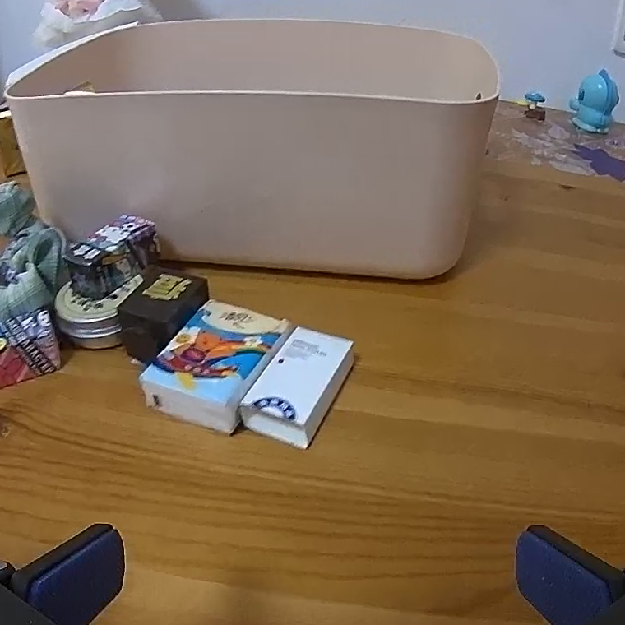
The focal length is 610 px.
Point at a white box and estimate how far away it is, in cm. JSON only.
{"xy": [298, 385], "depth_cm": 28.4}
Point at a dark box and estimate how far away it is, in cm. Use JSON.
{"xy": [165, 299], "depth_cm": 30.2}
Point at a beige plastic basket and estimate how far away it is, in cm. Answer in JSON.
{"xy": [275, 143], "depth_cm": 29.8}
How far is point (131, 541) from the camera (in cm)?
23.7
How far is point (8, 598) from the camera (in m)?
0.078
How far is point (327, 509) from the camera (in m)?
0.253
